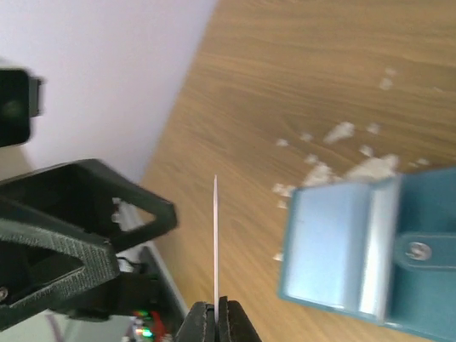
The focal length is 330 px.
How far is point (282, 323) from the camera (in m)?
0.299
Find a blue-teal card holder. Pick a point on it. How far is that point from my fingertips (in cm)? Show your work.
Where the fingertips would meet: pixel (217, 319), depth ≈ 9.6 cm
Blue-teal card holder: pixel (387, 253), depth ≈ 21.6 cm
Ahead = object depth − fingertip depth = 21.6 − 9.6 = 12.0 cm
Right of the fingertips ≈ 11.2 cm
Down from the fingertips ≈ -0.2 cm
Straight-line distance = √(ahead² + right² + down²) = √(12.0² + 11.2² + (-0.2)²) = 16.4 cm
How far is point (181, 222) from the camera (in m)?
0.503
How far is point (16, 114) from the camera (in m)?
0.179
